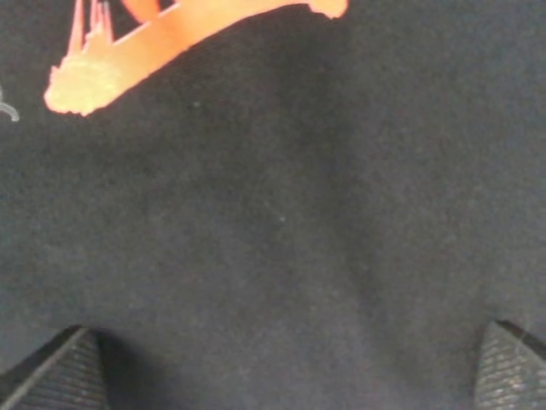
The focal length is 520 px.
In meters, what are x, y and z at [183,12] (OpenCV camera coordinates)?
(-0.019, -0.039, 0.106)

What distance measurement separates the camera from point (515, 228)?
0.117 m

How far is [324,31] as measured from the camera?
0.349 ft

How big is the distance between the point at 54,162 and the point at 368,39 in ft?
0.247

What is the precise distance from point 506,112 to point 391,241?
0.121 ft

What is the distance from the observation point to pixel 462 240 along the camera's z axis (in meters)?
0.120

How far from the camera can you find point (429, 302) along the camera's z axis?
0.127 metres

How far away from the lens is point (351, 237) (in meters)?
0.121

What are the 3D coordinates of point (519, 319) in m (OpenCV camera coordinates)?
(0.059, 0.027, 0.126)

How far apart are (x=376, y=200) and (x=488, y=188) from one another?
0.024 meters

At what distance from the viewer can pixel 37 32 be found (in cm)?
11.1

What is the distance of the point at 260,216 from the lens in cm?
12.0

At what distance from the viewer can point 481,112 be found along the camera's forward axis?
108 mm

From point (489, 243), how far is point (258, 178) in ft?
0.180

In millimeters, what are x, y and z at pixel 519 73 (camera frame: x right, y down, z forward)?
(49, -27, 105)

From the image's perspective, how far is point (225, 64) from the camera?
11.0cm

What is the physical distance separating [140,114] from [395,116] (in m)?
0.056

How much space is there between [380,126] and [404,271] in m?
0.036
